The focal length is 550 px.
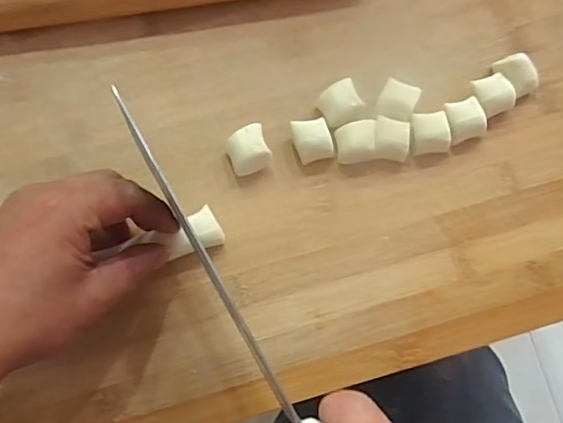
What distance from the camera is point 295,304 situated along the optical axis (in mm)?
347

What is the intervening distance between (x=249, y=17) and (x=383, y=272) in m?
0.199

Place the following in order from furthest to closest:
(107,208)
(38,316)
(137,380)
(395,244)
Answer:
(395,244), (137,380), (107,208), (38,316)

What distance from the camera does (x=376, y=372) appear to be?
13.47 inches

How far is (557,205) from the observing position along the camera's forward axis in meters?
0.376

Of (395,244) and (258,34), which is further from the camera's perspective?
(258,34)

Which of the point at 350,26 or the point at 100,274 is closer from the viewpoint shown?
the point at 100,274

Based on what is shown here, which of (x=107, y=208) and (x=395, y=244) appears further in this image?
(x=395, y=244)

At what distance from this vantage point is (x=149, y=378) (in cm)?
32.7

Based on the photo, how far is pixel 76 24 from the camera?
0.388 meters

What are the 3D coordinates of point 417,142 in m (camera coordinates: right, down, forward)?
(0.085, -0.042, 0.364)

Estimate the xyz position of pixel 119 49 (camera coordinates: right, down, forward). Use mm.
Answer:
(-113, -112, 385)

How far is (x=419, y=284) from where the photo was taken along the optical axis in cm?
35.5

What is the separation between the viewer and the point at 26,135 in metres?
0.357

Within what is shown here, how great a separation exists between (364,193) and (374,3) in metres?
0.139

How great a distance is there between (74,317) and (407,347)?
0.654 ft

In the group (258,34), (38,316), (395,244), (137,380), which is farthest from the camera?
(258,34)

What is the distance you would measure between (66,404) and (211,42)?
25.8 centimetres

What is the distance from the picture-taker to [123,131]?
1.195 ft

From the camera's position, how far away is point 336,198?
1.200 feet

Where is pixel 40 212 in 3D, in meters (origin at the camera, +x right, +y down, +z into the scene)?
(-0.116, 0.000, 0.256)

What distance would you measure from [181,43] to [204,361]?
0.217 meters

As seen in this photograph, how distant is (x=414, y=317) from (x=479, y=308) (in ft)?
0.135
